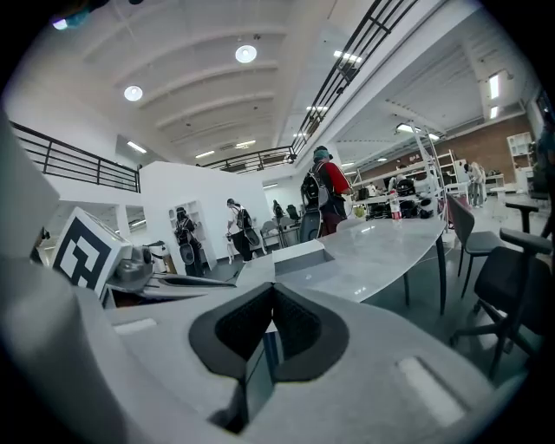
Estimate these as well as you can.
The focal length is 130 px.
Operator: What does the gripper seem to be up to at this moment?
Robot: It seems to be held out near a table without clearly grasping anything, so the exact task isn't obvious.
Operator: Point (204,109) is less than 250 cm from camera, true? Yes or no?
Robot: no
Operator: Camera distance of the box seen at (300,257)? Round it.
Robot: Maybe 56 cm.
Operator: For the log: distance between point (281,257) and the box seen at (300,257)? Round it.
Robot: Around 9 cm, point to point.
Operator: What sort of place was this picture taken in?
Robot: It looks like a spacious workshop or lab-style office with tables, chairs, shelves and a railed mezzanine.
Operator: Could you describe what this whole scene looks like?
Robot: This is a wide fisheye view of a large, bright indoor space with white walls, a high ceiling with round lamps, and a railed upper level. A pale table stretches out in front of the camera, with office chairs on the right and figures wearing dark gear or backpacks standing further back. A dark-padded gripper fills the bottom of the picture, and a black-and-white square marker is on the left.
